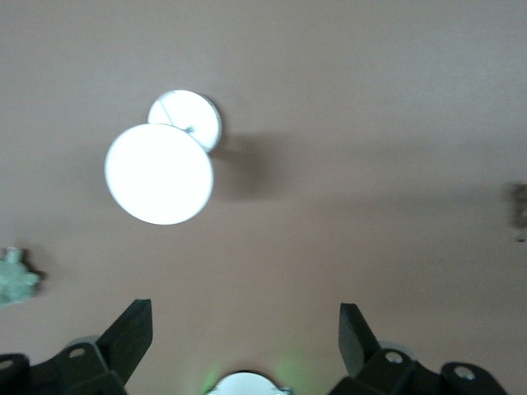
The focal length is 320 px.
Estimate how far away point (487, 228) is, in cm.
59.7
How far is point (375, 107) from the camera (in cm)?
54.8
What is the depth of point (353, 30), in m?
0.518
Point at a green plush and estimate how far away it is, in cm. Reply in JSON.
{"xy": [17, 281], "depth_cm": 63.5}
